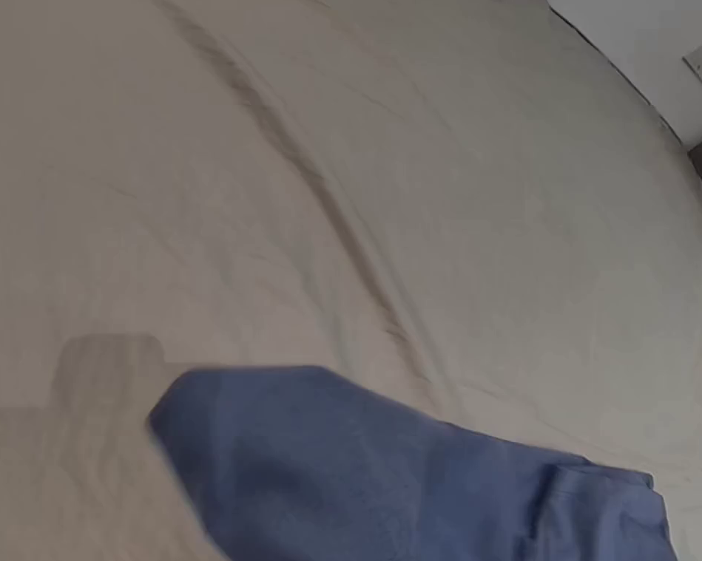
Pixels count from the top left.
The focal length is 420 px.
From this vantage point, how far off is the point at (645, 227)?
=> 55.0 centimetres.
Using depth, how far is the point at (348, 204) from the point at (503, 139)?
=> 24.1 centimetres.
At what distance from the camera does the point at (366, 371) appear?
=> 23.2 centimetres.
Kindly provide the distance between the point at (599, 151) and the point at (640, 236).
=> 15.0 centimetres.
How far does the camera sit from the point at (640, 236)?
=> 52.0 centimetres.
How much distance separates the camera from the point at (599, 151)?
=> 57.7 centimetres.
what is distance of the point at (348, 204) to the camera
=> 28.2 centimetres.
Range to the point at (70, 213)?
=> 20.2 centimetres.
